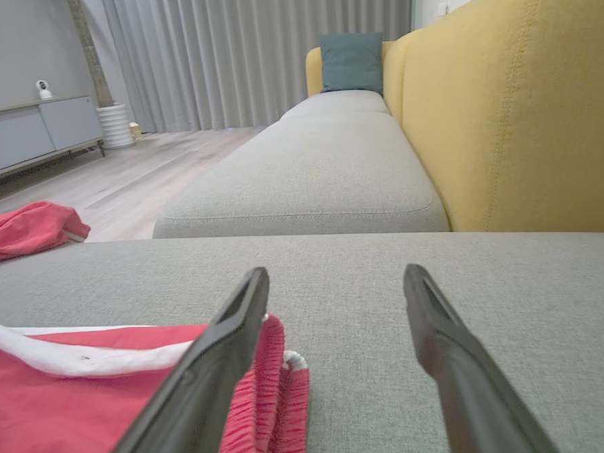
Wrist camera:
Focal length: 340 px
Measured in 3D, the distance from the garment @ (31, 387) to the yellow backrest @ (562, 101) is 23.2 inches.
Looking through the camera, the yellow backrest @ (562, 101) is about 15.7 inches away.
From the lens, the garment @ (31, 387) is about 8.4 inches away.
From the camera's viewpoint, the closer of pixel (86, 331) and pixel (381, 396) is pixel (381, 396).
